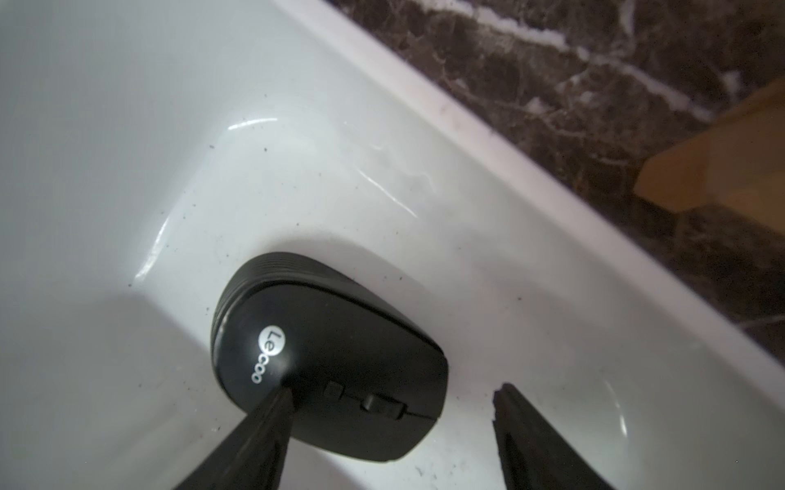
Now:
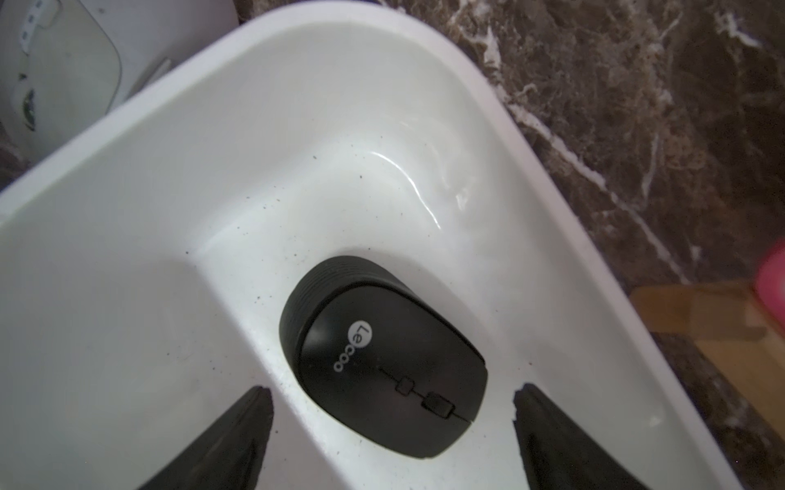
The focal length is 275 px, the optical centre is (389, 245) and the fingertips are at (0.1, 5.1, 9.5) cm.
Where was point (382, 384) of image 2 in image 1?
[307, 391]
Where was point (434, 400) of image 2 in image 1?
[376, 401]
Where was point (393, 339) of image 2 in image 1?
[310, 341]
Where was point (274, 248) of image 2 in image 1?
[206, 255]
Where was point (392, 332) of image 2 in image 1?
[309, 334]
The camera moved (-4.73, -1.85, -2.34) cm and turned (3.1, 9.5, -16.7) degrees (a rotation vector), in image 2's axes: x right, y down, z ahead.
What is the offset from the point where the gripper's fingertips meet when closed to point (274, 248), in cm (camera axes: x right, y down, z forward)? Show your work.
Match in image 1: (206, 255)
Lens distortion: small
Corrected for the turn = (206, 255) rotated by (-3.1, -9.5, 16.7) degrees = (136, 205)
Disparity in x = 136 - 274 = -138 px
Pixels from centre = 136 - 389 = -253 px
Depth = (focal length * move right - pixels from centre * move ahead) / disparity = (275 * (-4.73) - (-253) * (-2.34)) / (-138) = (-1300.75 - 592.02) / (-138) = -1892.77 / (-138) = 13.7 cm
Right of the camera = (x - centre x) * depth / focal length = (274 - 389) * 13.7 / 275 = -5.7 cm
Down from the camera = (y - centre y) * depth / focal length = (248 - 245) * 13.7 / 275 = 0.1 cm
From the fingertips = (right, down, depth) - fingertips = (-5.7, 0.1, 13.7) - (0.1, 5.1, 9.5) = (-5.8, -5.0, 4.2) cm
Between the fingers? no
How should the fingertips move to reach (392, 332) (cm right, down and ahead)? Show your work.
Match in image 1: (309, 334)
Lens distortion: small
Corrected for the turn = (309, 334) rotated by (-3.1, -9.5, 16.7) degrees = (228, 321)
Disparity in x = 228 - 392 = -164 px
Pixels from centre = 228 - 389 = -161 px
Depth = (focal length * move right - pixels from centre * move ahead) / disparity = (275 * (-4.73) - (-161) * (-2.34)) / (-164) = (-1300.75 - 376.74) / (-164) = -1677.49 / (-164) = 10.2 cm
Right of the camera ≈ 0.1 cm
Down from the camera ≈ 3.0 cm
From the fingertips = (right, down, depth) - fingertips = (0.1, 3.0, 10.2) - (0.1, 5.1, 9.5) = (0.0, -2.1, 0.7) cm
Between the fingers? no
